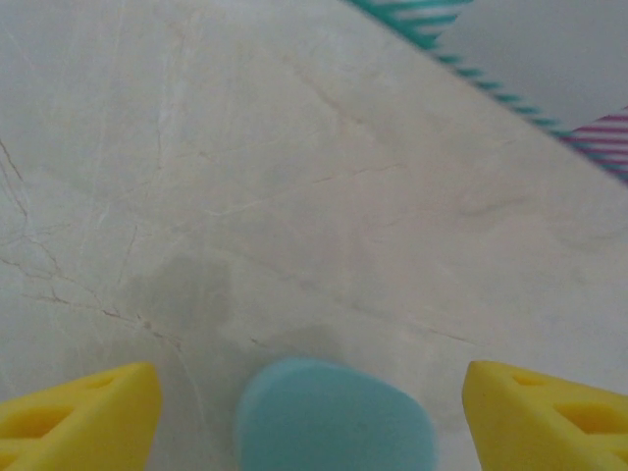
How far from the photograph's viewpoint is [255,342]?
12.5 centimetres

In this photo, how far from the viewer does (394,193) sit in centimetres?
14.8

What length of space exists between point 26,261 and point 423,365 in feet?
0.44

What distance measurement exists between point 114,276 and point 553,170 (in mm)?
186

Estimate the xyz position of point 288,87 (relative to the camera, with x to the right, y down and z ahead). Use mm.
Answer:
(-7, -54, 140)

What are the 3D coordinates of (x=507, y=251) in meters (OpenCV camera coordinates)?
(0.083, 0.006, 0.160)

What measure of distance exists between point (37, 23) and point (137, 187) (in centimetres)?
5.9

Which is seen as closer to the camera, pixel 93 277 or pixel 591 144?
pixel 93 277

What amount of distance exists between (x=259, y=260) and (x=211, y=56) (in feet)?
0.24

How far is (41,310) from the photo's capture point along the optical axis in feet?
0.35

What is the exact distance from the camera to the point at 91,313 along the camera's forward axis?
112 mm

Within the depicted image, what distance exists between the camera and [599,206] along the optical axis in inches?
7.09

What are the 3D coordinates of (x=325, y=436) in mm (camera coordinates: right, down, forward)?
(5, 54, 104)

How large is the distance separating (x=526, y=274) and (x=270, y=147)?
0.389ft

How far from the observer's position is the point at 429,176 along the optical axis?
0.504 ft

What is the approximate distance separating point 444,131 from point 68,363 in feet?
0.51

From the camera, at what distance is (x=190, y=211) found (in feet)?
0.41

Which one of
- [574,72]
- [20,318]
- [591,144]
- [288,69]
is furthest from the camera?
[591,144]

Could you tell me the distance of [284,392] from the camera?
103mm

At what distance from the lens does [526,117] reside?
17.7cm

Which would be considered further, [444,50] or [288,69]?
[444,50]

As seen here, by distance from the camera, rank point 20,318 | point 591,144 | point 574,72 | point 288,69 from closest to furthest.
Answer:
point 20,318
point 288,69
point 574,72
point 591,144
